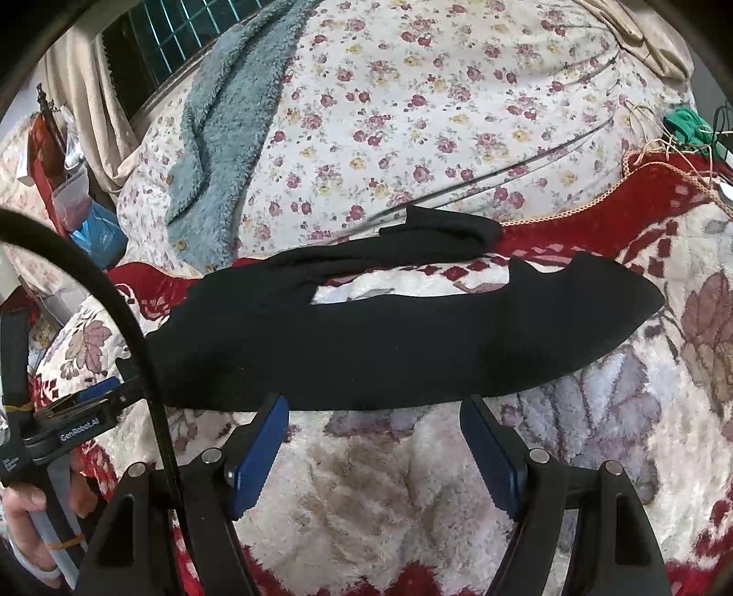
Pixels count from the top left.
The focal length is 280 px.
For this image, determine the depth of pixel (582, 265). 20.9 cm
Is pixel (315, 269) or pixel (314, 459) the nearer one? pixel (314, 459)
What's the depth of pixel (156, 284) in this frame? 56.1 cm
